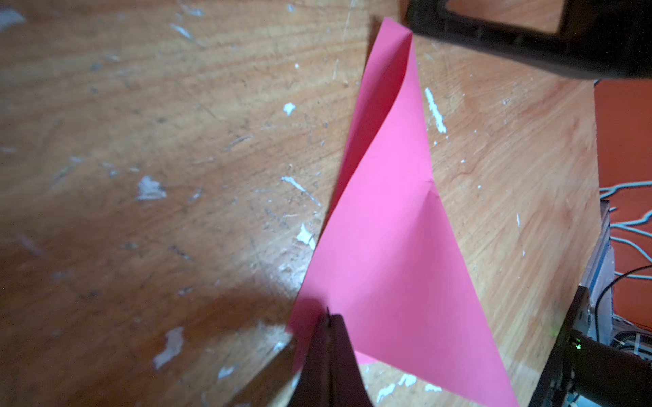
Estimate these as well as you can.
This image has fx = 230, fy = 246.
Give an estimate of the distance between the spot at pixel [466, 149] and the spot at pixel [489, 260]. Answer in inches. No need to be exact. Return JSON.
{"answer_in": 3}

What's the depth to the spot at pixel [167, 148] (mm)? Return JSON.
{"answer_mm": 65}

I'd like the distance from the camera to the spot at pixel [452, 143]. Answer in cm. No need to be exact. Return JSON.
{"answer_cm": 14}

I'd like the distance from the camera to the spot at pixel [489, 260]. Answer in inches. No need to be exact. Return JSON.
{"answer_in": 7}

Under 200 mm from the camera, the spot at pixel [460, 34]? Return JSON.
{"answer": true}

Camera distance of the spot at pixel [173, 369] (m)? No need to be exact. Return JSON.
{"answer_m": 0.07}

